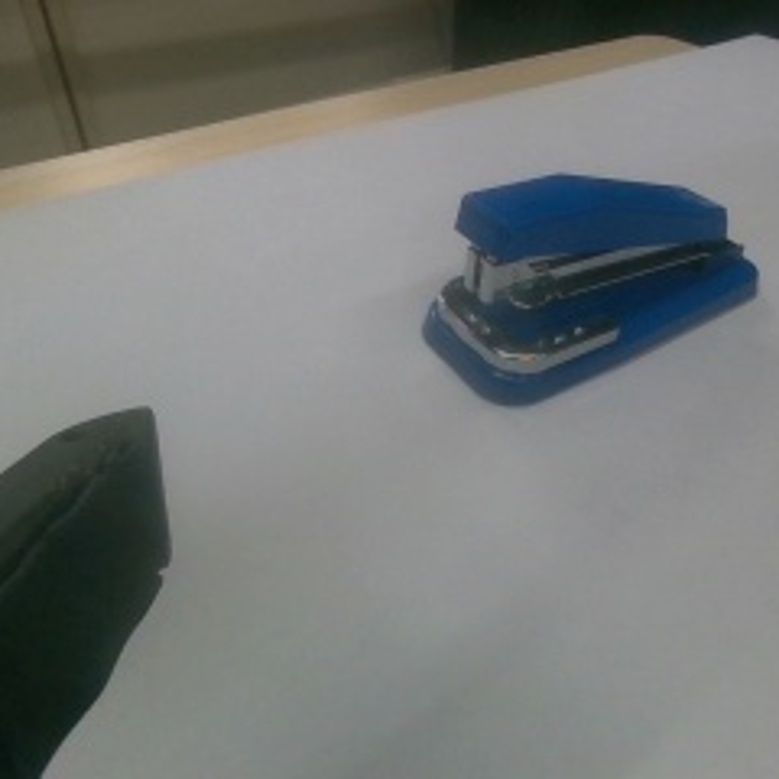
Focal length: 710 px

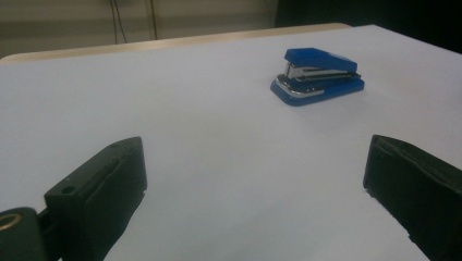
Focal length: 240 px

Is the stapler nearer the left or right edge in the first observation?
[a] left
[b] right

[b]

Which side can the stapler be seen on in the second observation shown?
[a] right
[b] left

[a]

